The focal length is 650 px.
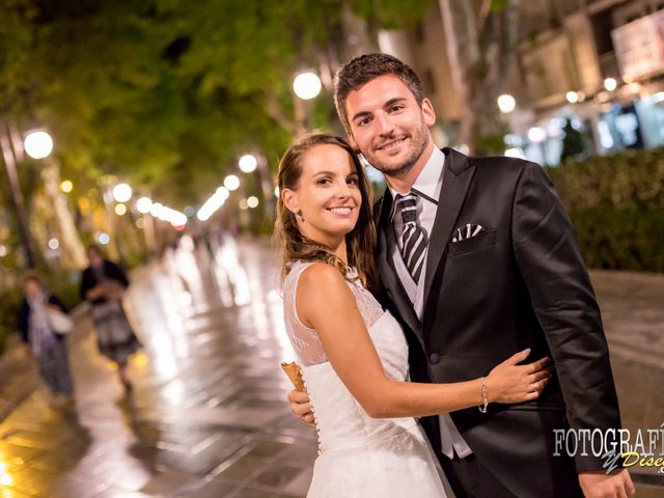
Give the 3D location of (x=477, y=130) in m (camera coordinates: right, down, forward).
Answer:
(2.74, -2.23, 12.15)

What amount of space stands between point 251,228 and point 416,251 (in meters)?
44.4

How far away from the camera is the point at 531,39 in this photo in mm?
29344

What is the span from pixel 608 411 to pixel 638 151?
31.7 feet

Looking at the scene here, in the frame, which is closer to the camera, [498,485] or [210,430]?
[498,485]

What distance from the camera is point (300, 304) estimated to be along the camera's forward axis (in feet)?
7.26

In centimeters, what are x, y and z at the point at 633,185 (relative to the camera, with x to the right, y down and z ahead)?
(491, -104, 1054)

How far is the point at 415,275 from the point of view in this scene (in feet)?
7.38

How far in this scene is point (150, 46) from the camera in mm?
23969

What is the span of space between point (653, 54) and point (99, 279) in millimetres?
19367

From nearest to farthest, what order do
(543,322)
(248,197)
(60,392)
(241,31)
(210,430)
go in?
(543,322) → (210,430) → (60,392) → (241,31) → (248,197)

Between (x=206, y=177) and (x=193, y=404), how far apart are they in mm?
54226

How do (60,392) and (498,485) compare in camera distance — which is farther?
(60,392)

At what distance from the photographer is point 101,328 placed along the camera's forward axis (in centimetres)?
998

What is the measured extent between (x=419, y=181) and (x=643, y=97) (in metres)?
23.3

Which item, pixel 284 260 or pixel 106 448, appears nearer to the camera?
pixel 284 260

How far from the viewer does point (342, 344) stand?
2.10 meters

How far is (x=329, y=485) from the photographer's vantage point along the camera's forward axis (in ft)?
7.66

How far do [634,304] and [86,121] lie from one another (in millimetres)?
23396

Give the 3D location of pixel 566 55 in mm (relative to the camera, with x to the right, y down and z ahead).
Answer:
(9971, -8210, 27469)

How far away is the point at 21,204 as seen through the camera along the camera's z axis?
47.3ft

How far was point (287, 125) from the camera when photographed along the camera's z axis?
88.3 feet

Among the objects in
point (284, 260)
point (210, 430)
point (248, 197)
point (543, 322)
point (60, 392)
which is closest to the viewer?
point (543, 322)
